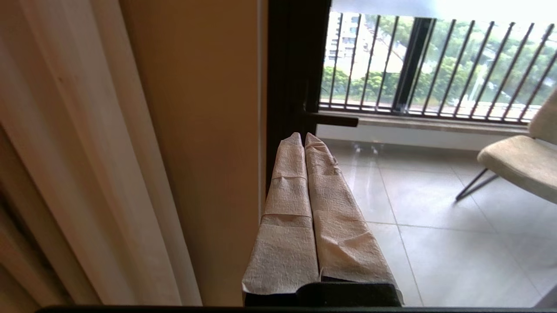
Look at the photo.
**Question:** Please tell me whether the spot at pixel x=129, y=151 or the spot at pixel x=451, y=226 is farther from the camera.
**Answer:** The spot at pixel x=451, y=226

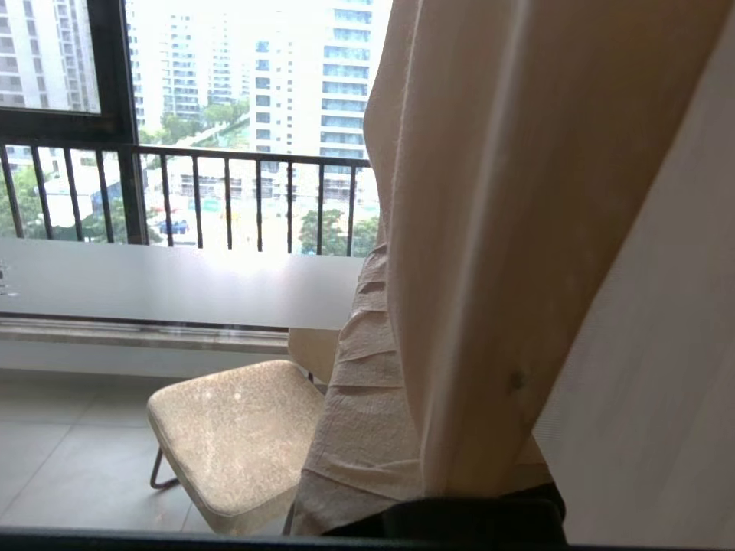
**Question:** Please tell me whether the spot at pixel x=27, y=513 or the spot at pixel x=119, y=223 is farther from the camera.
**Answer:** The spot at pixel x=119, y=223

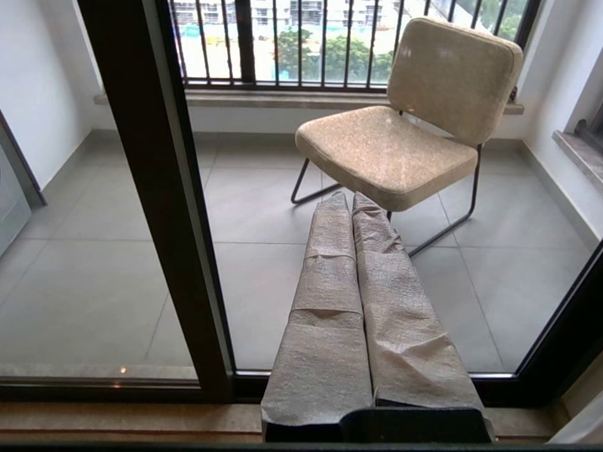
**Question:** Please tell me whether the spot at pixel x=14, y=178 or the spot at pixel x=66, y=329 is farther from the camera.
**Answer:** The spot at pixel x=14, y=178

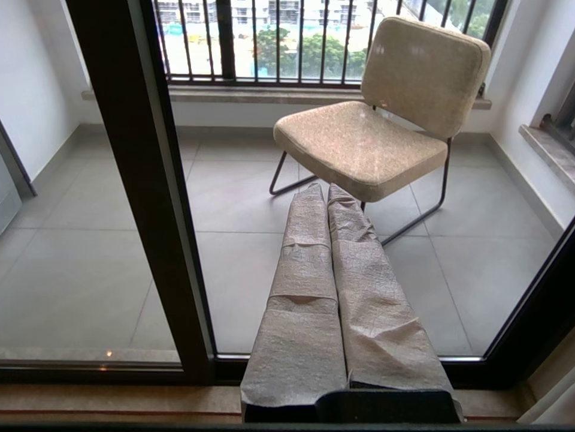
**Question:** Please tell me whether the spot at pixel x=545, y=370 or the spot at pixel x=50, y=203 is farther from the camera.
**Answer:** The spot at pixel x=50, y=203

